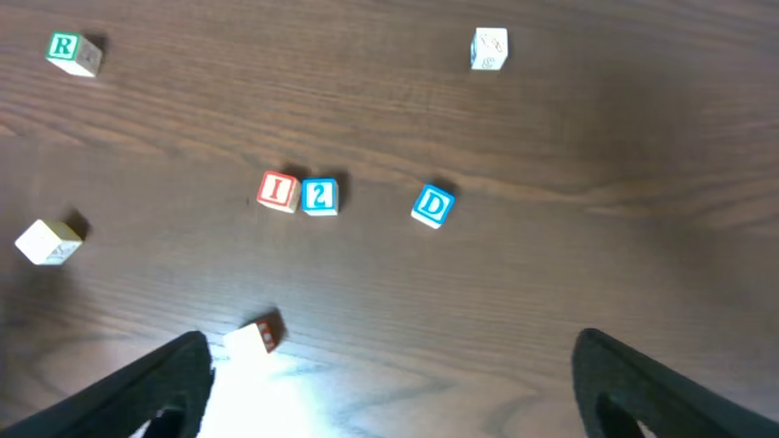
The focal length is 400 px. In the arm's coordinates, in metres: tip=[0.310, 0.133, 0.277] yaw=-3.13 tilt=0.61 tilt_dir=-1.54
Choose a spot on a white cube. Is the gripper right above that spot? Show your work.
White cube: pixel (50, 241)
Going straight down, the gripper lands at: (390, 309)
Gap right in the picture ≈ -0.314 m
Gap up in the picture ≈ 0.058 m
Picture right, in the arm's axes = (cos(yaw), sin(yaw)) = (cos(-3.13), sin(-3.13)) = (-1.000, -0.012)
Picture up, in the arm's axes = (-sin(yaw), cos(yaw)) = (0.012, -1.000)
Move = gap right * picture right + gap up * picture up = -0.314 * (-1.000, -0.012) + 0.058 * (0.012, -1.000) = (0.315, -0.054) m
Target = tip + move = (0.310, 0.133) + (0.315, -0.054) = (0.625, 0.079) m
Length of the move = sqrt(0.315^2 + (-0.054)^2) = 0.320 m
Lined up (within 0.02 m)? 0.320 >= 0.02, so no
